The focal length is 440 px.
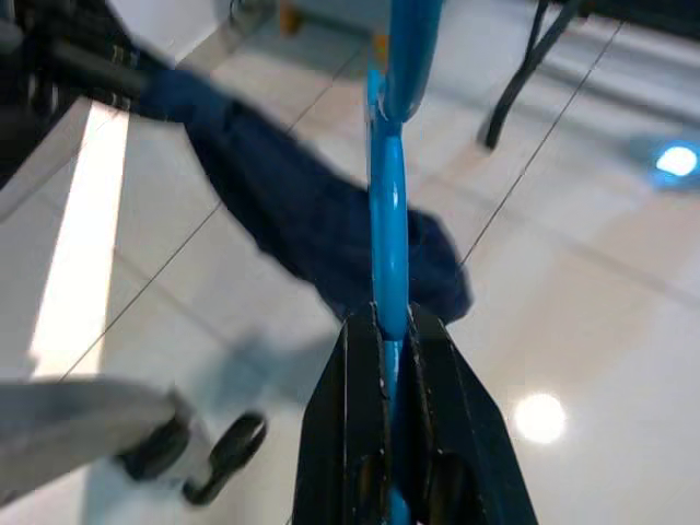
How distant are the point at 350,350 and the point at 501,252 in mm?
881

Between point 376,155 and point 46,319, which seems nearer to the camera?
point 376,155

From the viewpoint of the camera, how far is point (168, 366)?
0.900m

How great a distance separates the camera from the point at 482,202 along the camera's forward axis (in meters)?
0.958

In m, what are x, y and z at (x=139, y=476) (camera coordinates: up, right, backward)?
(-0.251, -0.240, -0.502)

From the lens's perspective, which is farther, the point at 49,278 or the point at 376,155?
the point at 49,278

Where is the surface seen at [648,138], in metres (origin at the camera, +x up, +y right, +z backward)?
(0.255, 0.648, -0.962)

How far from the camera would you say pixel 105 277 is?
1021 mm

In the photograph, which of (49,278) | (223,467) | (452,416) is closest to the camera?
(452,416)

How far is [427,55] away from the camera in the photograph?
80mm

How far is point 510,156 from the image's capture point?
0.997 metres

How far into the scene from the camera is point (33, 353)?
0.963 m

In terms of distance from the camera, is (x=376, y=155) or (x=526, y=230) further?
(x=526, y=230)

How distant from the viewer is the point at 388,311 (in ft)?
0.290

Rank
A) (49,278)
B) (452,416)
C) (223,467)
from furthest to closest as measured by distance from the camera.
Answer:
1. (49,278)
2. (223,467)
3. (452,416)

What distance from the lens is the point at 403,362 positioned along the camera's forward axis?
8.5cm

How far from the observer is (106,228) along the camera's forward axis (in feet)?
3.556

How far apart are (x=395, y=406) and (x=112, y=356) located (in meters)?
1.011

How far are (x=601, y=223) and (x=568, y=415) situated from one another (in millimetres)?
389

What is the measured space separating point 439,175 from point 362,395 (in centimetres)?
97.9

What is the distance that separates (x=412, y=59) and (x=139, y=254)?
3.547 ft

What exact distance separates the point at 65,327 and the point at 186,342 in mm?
301

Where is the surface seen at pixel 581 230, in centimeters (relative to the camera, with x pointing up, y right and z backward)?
(5.2, 46.9, -89.8)
